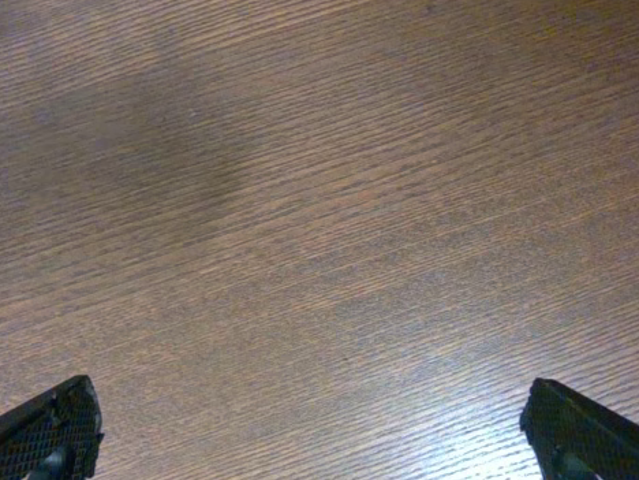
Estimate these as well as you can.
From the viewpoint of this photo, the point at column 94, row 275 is 209 mm away.
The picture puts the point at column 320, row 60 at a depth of 227 mm.
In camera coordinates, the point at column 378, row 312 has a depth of 219 mm.
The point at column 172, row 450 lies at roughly 205 mm from the camera.
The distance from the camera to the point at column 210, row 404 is 209 mm.
